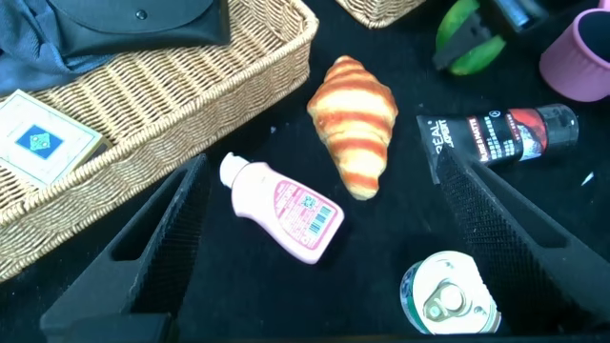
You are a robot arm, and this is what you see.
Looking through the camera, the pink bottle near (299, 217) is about 25 centimetres away.
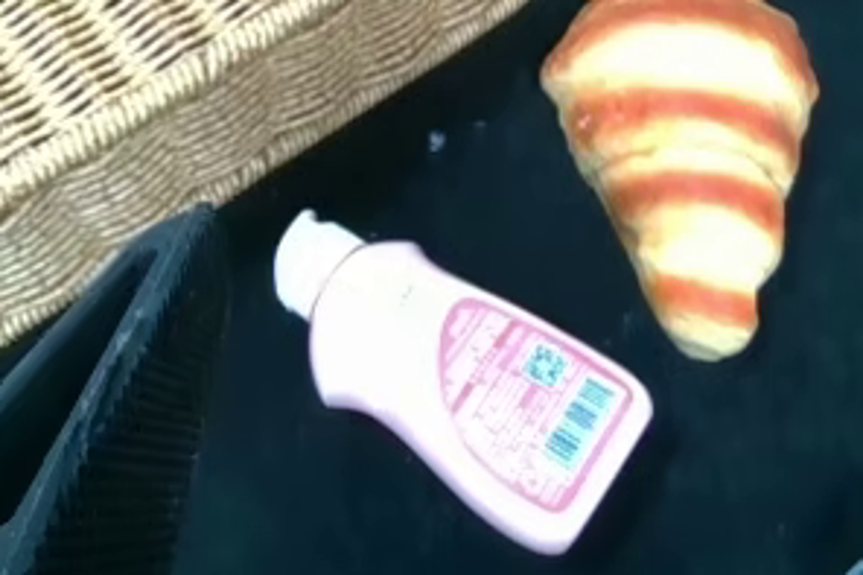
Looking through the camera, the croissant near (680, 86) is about 27 centimetres away.
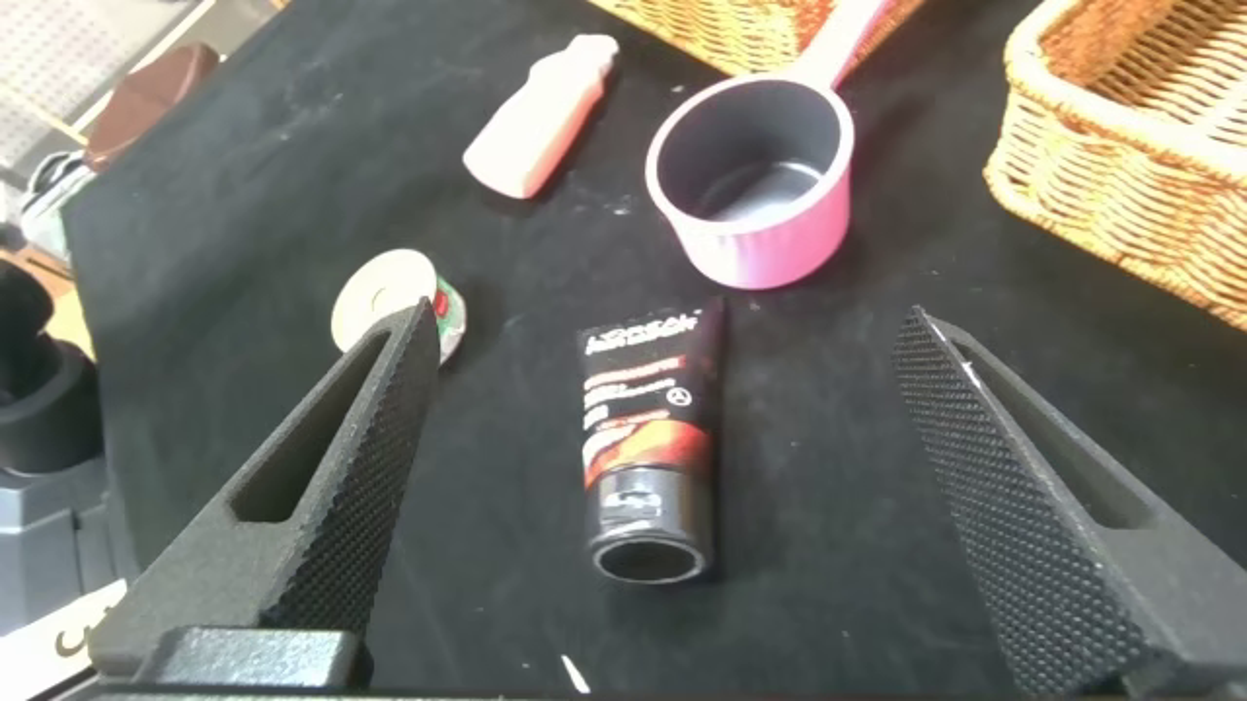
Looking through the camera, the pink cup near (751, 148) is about 32 centimetres away.
